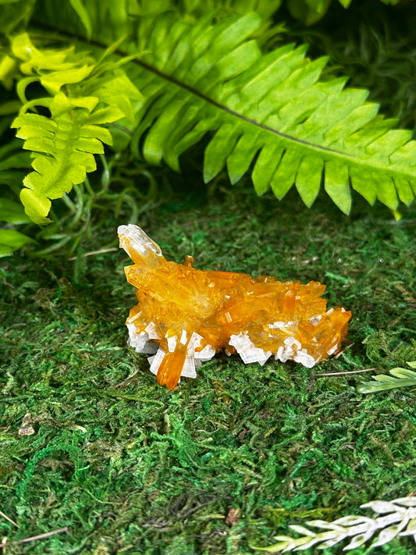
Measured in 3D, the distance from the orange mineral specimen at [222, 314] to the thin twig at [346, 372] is 4 centimeters.
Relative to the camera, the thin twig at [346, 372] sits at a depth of 30 centimeters.
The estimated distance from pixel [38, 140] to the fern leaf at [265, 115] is 10 centimeters.
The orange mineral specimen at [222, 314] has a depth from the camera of 30 centimeters.
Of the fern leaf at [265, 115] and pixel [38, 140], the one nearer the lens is pixel [38, 140].
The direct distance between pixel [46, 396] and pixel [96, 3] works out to 17 centimeters.
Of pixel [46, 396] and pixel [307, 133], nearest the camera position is pixel [46, 396].
